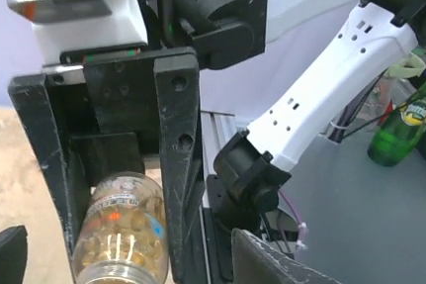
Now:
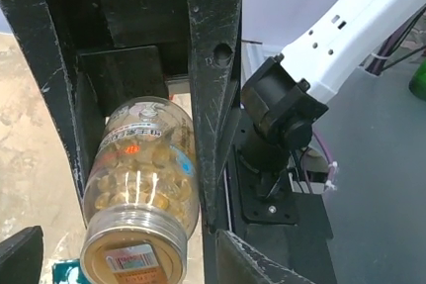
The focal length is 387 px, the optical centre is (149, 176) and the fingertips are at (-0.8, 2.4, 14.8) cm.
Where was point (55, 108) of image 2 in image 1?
[52, 181]
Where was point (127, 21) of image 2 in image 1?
[112, 114]
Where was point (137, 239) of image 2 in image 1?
out of view
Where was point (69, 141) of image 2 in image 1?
[62, 208]
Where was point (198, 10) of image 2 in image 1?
[166, 110]
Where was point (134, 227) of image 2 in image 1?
[115, 277]
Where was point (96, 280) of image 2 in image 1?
out of view
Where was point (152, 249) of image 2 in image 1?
out of view
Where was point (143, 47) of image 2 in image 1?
[124, 133]
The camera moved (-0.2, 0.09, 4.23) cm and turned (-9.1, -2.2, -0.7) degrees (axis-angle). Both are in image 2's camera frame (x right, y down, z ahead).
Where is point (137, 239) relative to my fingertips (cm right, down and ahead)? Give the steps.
Match in image 1: out of view, so can't triangulate
Depth by eye: about 13.4 cm
Right of the camera = (x - centre x) * depth / focal length = (137 - 149) * 13.4 / 387 = -0.4 cm
Down from the camera = (y - centre y) * depth / focal length = (239 - 176) * 13.4 / 387 = 2.2 cm
Offset = (right, down, depth) - fingertips = (-0.4, 2.2, 13.4) - (-0.8, 2.4, 14.8) = (0.4, -0.2, -1.4) cm
If I closed now, would that point be between the fingertips? maybe
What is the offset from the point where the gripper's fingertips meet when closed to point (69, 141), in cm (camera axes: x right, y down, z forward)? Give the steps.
Match in image 1: (62, 208)
Lens distortion: small
Corrected for the turn = (62, 208) rotated by (9.1, 2.2, 0.7) degrees = (78, 145)
Shift in x = 78 - 69 = 9 px, too small to triangulate
Depth by eye: about 17.8 cm
Right of the camera = (x - centre x) * depth / focal length = (69 - 149) * 17.8 / 387 = -3.7 cm
Down from the camera = (y - centre y) * depth / focal length = (141 - 176) * 17.8 / 387 = -1.6 cm
Offset = (right, down, depth) - fingertips = (-3.7, -1.6, 17.8) - (-0.8, 2.4, 14.8) = (-2.9, -4.0, 3.0) cm
If I closed now, would that point be between the fingertips? no
